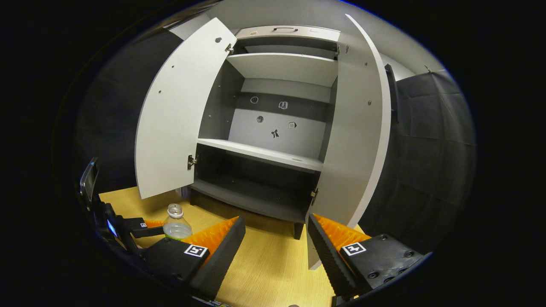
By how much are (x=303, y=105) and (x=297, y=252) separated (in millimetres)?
720

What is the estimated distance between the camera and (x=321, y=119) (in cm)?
60.3

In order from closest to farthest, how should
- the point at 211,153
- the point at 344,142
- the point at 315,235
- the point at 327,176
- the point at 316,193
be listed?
the point at 315,235 < the point at 344,142 < the point at 327,176 < the point at 316,193 < the point at 211,153

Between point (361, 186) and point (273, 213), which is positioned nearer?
point (361, 186)

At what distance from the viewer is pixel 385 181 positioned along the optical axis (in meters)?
0.80

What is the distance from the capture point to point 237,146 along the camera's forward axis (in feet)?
1.57

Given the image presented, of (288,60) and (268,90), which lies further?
(268,90)

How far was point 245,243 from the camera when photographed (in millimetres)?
384

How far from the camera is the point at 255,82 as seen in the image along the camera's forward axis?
64.0 cm

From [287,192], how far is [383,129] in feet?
1.92

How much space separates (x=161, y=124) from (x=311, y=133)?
60.8cm

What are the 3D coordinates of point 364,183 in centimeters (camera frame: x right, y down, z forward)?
(11.2, 3.8, 13.8)

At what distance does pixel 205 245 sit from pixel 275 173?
596 millimetres

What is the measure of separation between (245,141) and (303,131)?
0.29 m

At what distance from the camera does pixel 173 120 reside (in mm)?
325

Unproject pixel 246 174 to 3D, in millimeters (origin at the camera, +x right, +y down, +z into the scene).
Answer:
(-142, 103, 698)

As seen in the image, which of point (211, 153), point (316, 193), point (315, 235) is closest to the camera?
point (315, 235)

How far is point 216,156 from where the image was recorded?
621mm

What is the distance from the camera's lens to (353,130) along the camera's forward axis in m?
0.21

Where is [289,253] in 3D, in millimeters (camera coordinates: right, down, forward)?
(56, 386, 363)

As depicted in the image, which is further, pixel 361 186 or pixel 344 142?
pixel 344 142

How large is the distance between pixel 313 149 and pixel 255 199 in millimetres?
369

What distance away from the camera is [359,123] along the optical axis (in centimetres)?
18.5
